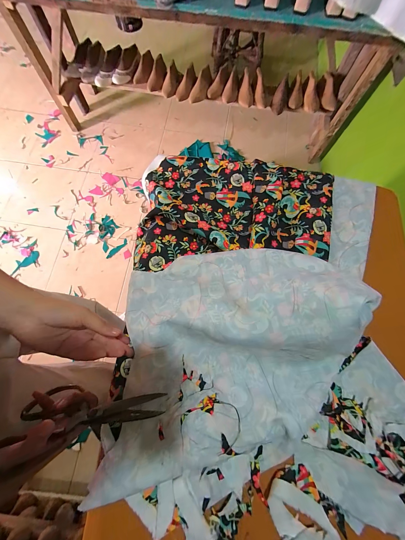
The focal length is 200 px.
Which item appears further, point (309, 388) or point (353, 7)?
point (353, 7)

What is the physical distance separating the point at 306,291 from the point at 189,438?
26.0 cm

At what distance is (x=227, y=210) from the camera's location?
15.06 inches

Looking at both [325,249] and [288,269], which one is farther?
[325,249]

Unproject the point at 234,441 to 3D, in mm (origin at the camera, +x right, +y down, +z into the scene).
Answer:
(44, 231, 272)

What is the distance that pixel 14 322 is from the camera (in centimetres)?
23.0

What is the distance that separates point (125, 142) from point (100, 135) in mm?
159

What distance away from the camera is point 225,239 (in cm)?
34.3

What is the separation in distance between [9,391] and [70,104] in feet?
4.69

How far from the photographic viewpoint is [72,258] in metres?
1.08

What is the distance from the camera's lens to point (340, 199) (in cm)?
38.7

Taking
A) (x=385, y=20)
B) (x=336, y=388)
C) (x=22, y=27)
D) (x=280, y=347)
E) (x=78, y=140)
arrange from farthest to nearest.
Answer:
(x=78, y=140) → (x=22, y=27) → (x=385, y=20) → (x=336, y=388) → (x=280, y=347)

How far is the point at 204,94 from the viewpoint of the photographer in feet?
3.36

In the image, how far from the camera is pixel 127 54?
3.405 ft

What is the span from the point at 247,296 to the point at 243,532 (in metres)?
0.32

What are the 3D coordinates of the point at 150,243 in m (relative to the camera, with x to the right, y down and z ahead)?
(-0.094, -0.047, 0.362)

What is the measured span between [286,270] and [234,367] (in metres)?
0.17

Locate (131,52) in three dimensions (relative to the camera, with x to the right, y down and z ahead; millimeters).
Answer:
(-370, -1123, 1039)

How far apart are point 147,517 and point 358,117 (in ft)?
4.76

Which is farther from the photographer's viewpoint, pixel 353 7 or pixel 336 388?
pixel 353 7

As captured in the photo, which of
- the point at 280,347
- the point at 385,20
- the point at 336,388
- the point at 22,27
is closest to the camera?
the point at 280,347

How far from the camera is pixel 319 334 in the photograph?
0.25 meters

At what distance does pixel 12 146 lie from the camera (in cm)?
126.6
